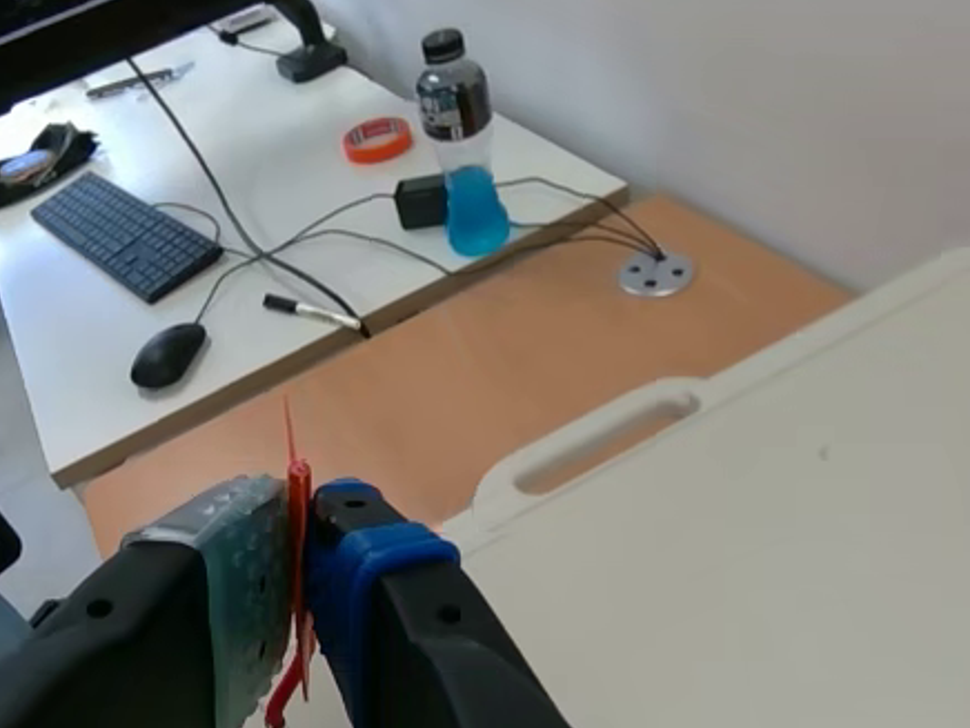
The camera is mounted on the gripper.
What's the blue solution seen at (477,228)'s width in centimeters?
6
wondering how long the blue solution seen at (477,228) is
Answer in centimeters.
9
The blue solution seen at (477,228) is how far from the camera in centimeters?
93
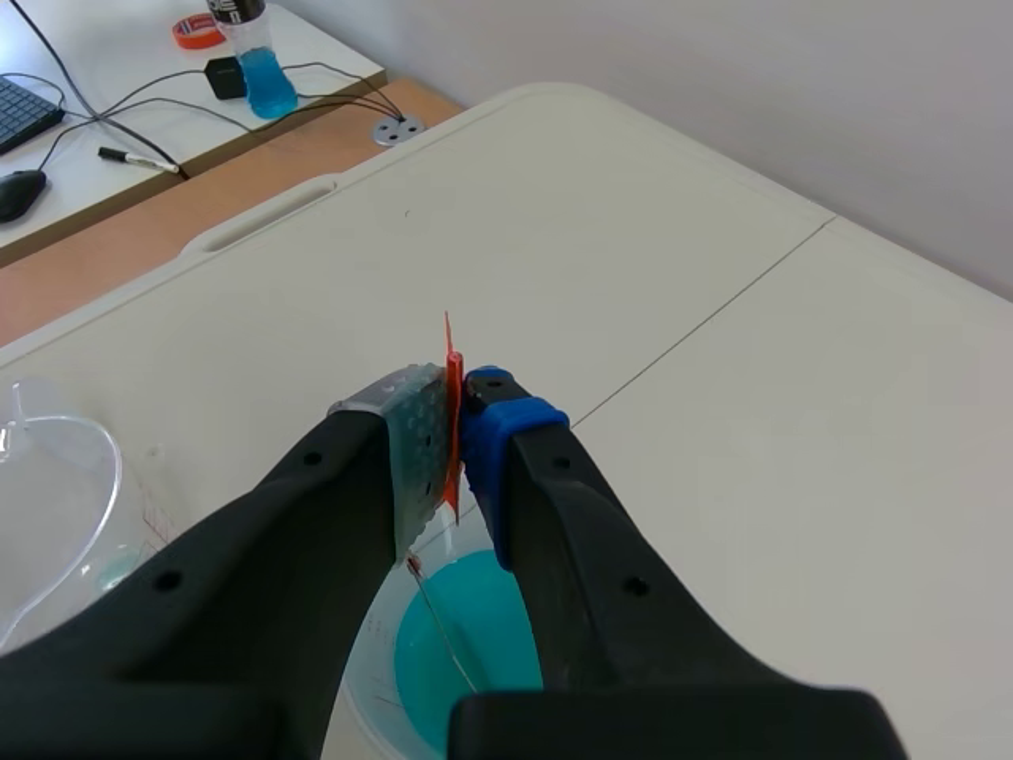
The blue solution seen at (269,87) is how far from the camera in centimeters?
88
